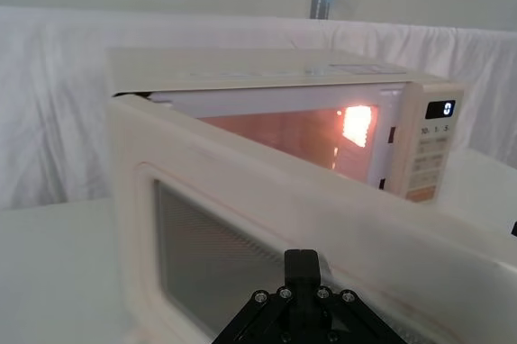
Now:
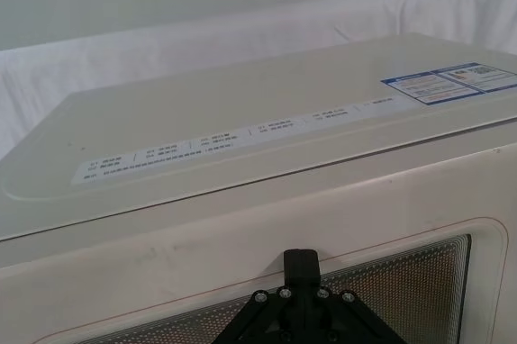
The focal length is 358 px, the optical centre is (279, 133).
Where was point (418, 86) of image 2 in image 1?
[349, 68]
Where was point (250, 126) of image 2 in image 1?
[263, 72]
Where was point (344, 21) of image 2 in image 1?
[296, 35]
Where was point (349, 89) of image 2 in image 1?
[311, 66]
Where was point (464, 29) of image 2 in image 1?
[369, 55]
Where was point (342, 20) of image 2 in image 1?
[295, 35]
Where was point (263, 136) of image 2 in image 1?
[274, 75]
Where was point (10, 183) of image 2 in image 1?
[136, 77]
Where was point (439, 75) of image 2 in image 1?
[358, 67]
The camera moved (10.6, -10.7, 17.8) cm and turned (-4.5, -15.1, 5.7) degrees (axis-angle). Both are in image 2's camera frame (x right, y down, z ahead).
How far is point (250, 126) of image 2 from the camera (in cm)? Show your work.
Same point in image 1: (263, 72)
Lens distortion: small
With the camera's turn undone = (263, 72) rotated by (4.5, 15.1, -5.7) degrees = (351, 38)
Parallax in x = 351 − 250 = 101 px
Pixels from centre = 351 − 279 = 72 px
Depth = (focal length × move right − pixels from centre × move ahead) ÷ parallax = (358 × 10.6 − 72 × 17.8) ÷ 101 = (3794.8 − 1281.6) ÷ 101 = 2513.2 ÷ 101 = 24.9 cm
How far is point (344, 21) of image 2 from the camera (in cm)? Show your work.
Same point in image 1: (296, 35)
Lens distortion: small
With the camera's turn undone = (296, 35) rotated by (4.5, 15.1, -5.7) degrees = (383, -8)
Parallax in x = 383 − 344 = 39 px
Pixels from centre = 383 − 279 = 104 px
Depth = (focal length × move right − pixels from centre × move ahead) ÷ parallax = (358 × 10.6 − 104 × 17.8) ÷ 39 = (3794.8 − 1851.2) ÷ 39 = 1943.6 ÷ 39 = 49.8 cm
